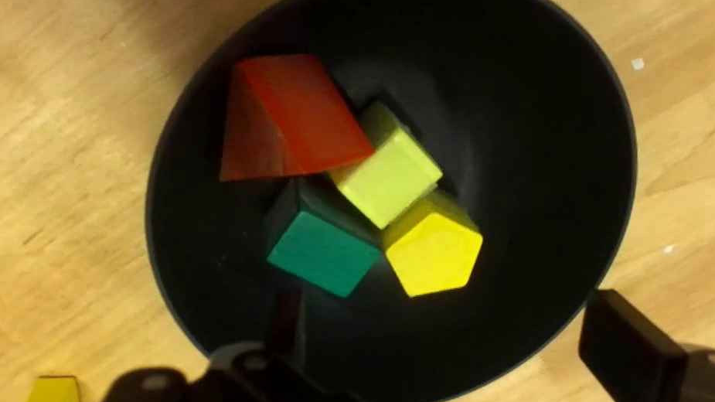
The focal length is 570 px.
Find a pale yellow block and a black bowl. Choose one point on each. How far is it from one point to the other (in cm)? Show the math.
Pale yellow block: pixel (396, 176), depth ~ 22.2 cm
Black bowl: pixel (474, 56), depth ~ 21.5 cm
Gap in the image plane ~ 5.3 cm
Depth gap = 22.2 - 21.5 = 0.7 cm
Distance = sqrt(gap in the image plane**2 + depth gap**2) = sqrt(5.3**2 + 0.7**2) = 5.3 cm
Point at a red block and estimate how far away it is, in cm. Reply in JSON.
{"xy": [296, 136], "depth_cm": 19.5}
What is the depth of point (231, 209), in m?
0.238
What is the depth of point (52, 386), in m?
0.284
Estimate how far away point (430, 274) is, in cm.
23.7
